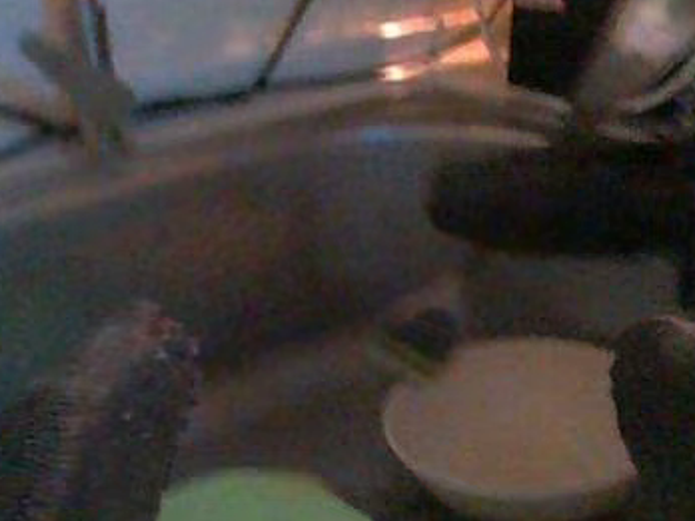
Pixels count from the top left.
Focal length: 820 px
Query: Could you estimate how far the point at (140, 96) is from the camera in cm? Reply in plain English.
Result: The point at (140, 96) sits 56.0 cm from the camera.
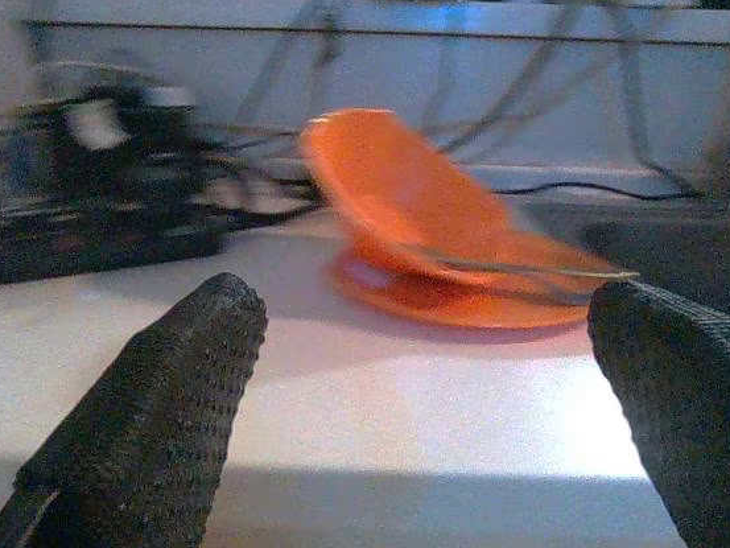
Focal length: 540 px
Query: Could you estimate how far the bowl seen at (395, 189) is from the camera in cm? Reply in plain English.
Result: The bowl seen at (395, 189) sits 48.5 cm from the camera.
